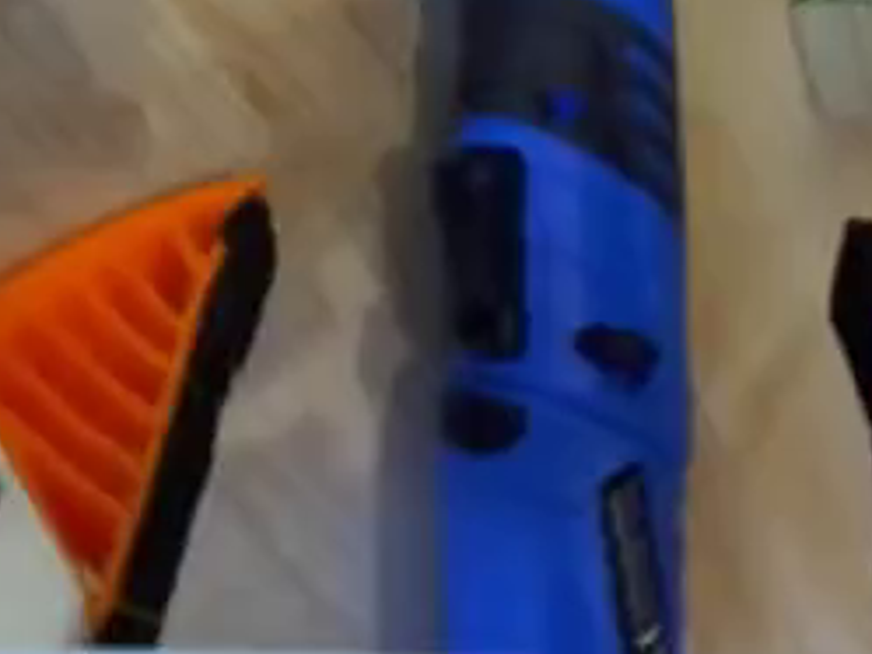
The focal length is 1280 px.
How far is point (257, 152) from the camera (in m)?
0.207
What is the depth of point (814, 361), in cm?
32.3
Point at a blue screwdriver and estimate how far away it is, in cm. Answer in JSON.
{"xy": [541, 162], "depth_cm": 20.9}
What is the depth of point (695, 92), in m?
0.283
